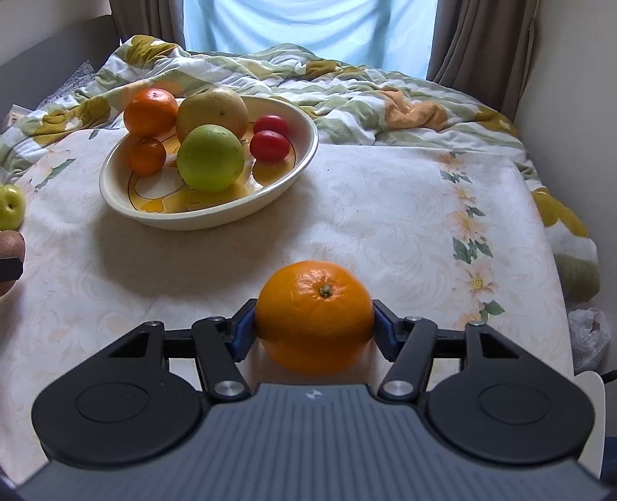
(1) Please compute the straight-line distance between the bowl near x=116, y=185 and the orange near x=314, y=316. In centimetres, please. Answer in a sentence.
Solution: They're about 21.3 cm apart.
(2) Where along the depth axis is the bowl near x=116, y=185, counting from the camera (centimetres)? Tell me briefly.
Solution: Around 20.6 cm.
(3) What's the z-distance of the orange near x=314, y=316 from the camera (centimetres)? Answer in a sentence.
Solution: I'd estimate 10.3 cm.
(4) How far off is the spot at pixel x=171, y=182 from whoever took this picture (centimetres)? Tell me briefly.
Solution: 23.1 cm, roughly.
(5) Not the pixel distance, the real one: how far is the spot at pixel x=324, y=212 from the spot at pixel x=254, y=383 (centimetres)? Answer in a sentence.
Solution: The distance is about 13.3 cm.
